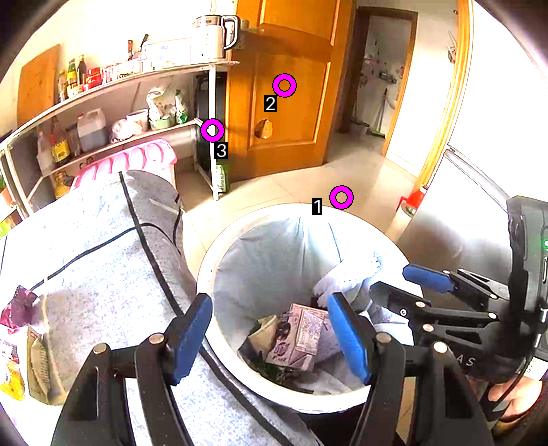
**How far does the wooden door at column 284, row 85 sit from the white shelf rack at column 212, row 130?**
Around 0.519 m.

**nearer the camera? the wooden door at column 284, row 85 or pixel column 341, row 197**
The wooden door at column 284, row 85.

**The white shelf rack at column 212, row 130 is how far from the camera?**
Around 0.836 m.

